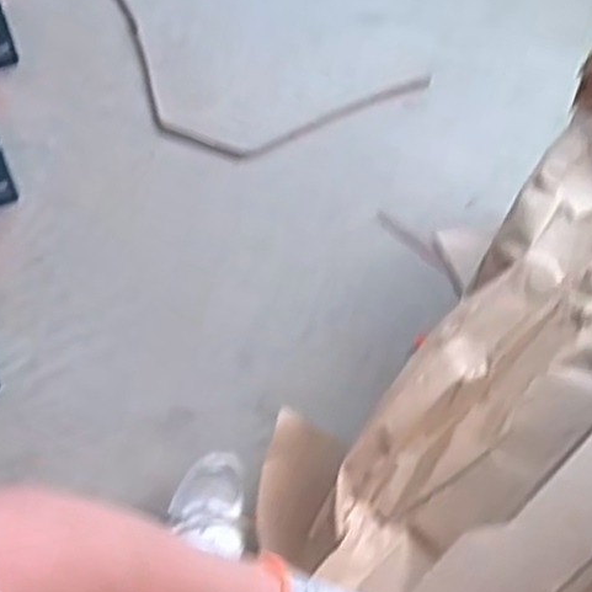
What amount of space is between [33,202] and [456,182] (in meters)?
0.55

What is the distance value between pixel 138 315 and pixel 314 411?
23.4cm

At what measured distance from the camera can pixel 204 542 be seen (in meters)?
0.75

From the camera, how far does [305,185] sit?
1.16 meters

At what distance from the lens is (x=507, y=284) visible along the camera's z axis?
2.769ft

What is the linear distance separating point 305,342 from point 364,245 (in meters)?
0.17

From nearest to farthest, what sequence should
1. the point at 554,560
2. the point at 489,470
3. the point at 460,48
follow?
the point at 554,560
the point at 489,470
the point at 460,48

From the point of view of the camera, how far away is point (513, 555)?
0.60m

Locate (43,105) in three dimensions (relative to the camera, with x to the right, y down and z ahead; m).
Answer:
(-0.363, -0.274, 1.273)

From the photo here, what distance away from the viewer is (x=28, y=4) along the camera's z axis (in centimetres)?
142.3

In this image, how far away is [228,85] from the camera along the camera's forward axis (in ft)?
4.22

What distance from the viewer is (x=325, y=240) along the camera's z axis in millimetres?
1098

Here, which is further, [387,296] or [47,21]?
[47,21]

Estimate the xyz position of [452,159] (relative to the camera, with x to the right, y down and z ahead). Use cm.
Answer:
(21.1, -18.4, 118.5)

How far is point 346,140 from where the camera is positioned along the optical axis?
3.988 ft

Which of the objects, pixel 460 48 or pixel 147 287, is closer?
pixel 147 287

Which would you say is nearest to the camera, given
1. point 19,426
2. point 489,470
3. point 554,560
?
point 554,560

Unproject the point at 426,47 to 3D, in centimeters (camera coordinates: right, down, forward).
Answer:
(19.7, -37.4, 132.5)

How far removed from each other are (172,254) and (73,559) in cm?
77.2

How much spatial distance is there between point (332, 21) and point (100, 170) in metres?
0.46

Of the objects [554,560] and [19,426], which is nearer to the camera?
[554,560]

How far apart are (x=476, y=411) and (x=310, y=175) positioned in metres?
0.47

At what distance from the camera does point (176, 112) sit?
1.25m
